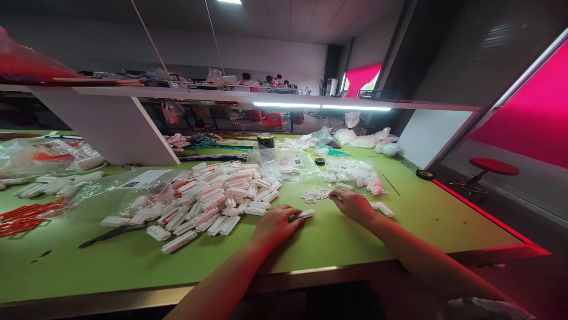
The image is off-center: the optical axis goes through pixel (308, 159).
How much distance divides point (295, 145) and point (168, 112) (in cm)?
224.9

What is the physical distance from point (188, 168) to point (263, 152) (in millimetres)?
315

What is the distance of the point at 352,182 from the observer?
55.6 cm

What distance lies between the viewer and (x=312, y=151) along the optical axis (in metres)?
0.760

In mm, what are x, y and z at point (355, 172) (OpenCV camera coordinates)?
(175, 66, 541)

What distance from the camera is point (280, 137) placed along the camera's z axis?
3.211ft

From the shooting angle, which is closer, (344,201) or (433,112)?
(344,201)

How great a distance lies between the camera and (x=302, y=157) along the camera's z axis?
620 mm

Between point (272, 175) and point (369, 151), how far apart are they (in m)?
0.607

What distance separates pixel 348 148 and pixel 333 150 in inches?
4.86

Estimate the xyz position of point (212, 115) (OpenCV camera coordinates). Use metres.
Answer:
(-1.954, -1.169, 2.935)

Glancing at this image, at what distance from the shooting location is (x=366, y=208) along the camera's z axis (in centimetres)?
34.0

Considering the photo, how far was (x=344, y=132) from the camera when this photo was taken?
94.2cm

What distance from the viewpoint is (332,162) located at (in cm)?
62.0

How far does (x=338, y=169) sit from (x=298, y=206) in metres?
0.226

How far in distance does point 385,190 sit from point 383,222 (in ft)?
0.764

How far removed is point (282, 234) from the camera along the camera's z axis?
29.9 centimetres

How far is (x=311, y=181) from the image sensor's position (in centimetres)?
52.0

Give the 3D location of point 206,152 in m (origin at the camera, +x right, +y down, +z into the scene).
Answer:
(-0.500, -0.040, 0.702)
